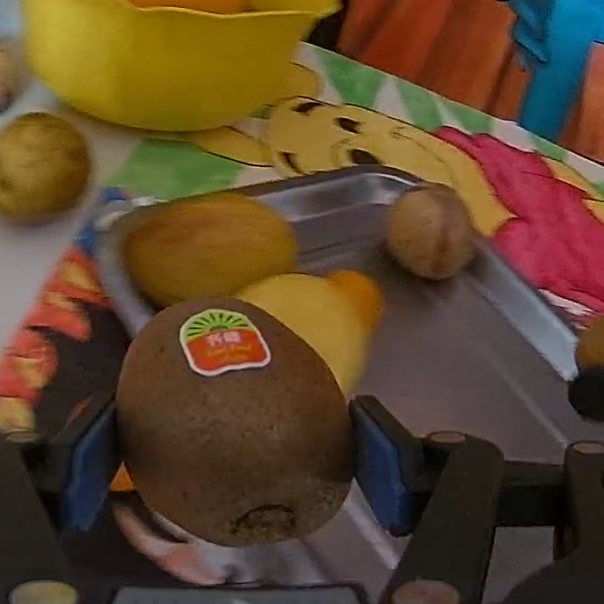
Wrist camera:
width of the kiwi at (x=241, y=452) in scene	1.9 inches
